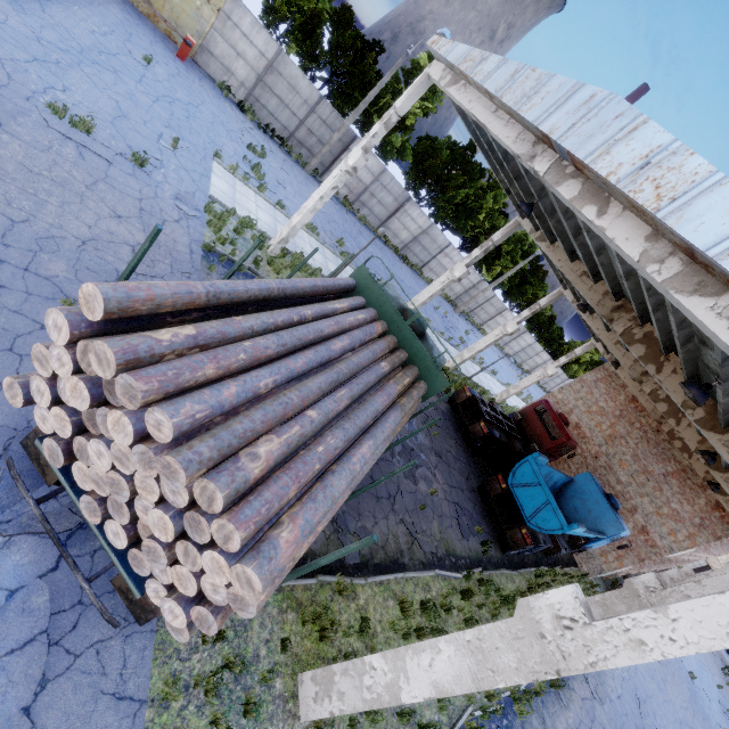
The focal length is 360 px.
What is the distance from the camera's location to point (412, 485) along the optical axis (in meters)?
12.3

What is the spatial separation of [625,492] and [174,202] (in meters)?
25.7

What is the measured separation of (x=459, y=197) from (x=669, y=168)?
31256 millimetres

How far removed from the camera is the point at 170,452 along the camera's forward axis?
3027 mm

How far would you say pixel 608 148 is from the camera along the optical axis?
539cm

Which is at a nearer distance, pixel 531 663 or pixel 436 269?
pixel 531 663

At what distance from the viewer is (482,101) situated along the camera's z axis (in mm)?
8422

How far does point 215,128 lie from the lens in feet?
54.4

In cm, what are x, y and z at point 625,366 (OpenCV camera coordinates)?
(1150, 8, 1603)

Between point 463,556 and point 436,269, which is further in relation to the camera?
point 436,269

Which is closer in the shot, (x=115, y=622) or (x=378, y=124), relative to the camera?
(x=115, y=622)

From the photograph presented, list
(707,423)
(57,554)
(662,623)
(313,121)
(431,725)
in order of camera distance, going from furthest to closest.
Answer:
1. (313,121)
2. (707,423)
3. (431,725)
4. (57,554)
5. (662,623)

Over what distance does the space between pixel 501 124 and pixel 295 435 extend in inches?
308

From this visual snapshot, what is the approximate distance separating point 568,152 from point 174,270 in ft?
29.4

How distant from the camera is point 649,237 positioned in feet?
16.3

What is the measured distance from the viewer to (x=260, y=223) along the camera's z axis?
14.6 metres

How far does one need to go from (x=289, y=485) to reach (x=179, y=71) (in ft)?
70.9

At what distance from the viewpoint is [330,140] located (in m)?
22.5

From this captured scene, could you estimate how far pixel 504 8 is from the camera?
7238 cm

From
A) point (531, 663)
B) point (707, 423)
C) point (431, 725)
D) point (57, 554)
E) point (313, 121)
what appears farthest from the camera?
point (313, 121)

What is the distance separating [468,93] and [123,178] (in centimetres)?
927

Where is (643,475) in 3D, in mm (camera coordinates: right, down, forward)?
(15580, 6213, 20391)

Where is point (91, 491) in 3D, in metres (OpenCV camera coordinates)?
(-2.74, 1.28, 3.66)
